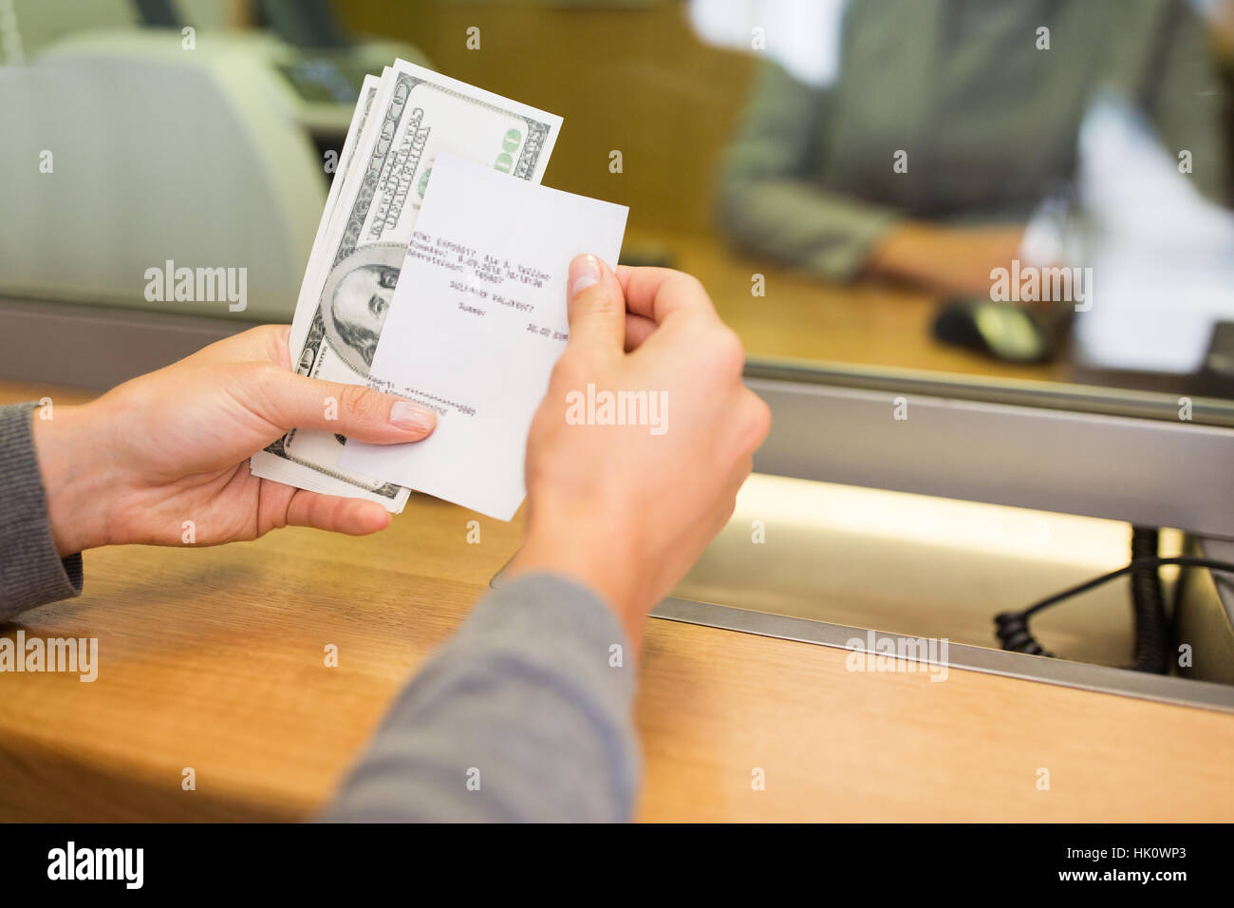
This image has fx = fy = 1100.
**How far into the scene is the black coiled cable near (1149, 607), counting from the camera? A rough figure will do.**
It's 51 centimetres away.

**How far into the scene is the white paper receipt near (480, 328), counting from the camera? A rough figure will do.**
It's 45 centimetres away.

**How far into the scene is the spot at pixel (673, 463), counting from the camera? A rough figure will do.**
It's 36 centimetres away.

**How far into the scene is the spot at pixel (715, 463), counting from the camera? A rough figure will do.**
It's 38 centimetres away.

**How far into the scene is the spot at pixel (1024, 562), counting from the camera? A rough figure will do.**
It's 59 centimetres away.

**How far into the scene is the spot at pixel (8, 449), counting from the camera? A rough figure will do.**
It's 43 centimetres away.

